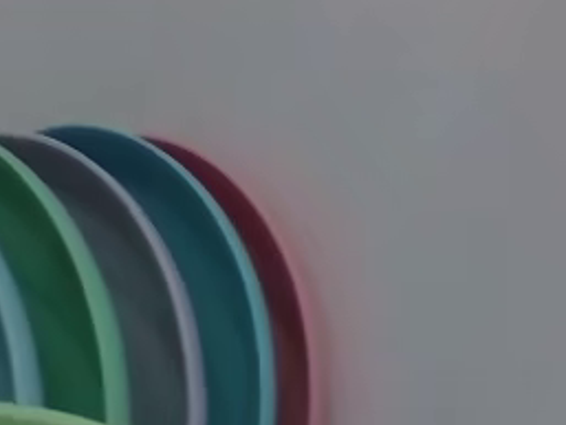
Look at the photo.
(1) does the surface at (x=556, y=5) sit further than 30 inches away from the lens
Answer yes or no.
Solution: no
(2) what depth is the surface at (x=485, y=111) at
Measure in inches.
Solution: I'd estimate 16.7 inches.
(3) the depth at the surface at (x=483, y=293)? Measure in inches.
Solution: About 17.0 inches from the camera.
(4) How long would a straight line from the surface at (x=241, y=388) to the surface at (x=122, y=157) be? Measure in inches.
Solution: roughly 3.6 inches
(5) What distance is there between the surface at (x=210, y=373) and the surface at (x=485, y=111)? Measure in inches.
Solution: Estimated: 4.9 inches.
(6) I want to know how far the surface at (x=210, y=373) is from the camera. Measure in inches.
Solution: Roughly 17.8 inches from the viewpoint.
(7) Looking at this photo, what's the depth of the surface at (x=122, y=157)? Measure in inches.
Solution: 18.4 inches, roughly.
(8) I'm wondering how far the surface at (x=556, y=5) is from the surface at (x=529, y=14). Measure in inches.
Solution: Around 0.3 inches, point to point.
